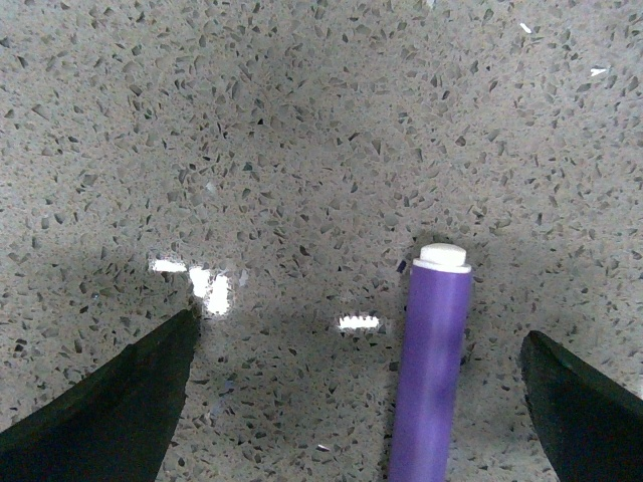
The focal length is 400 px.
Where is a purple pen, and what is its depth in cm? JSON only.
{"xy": [440, 275], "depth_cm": 9.6}
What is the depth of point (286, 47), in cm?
9.7
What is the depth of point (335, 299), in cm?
10.2
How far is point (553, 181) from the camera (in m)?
0.107
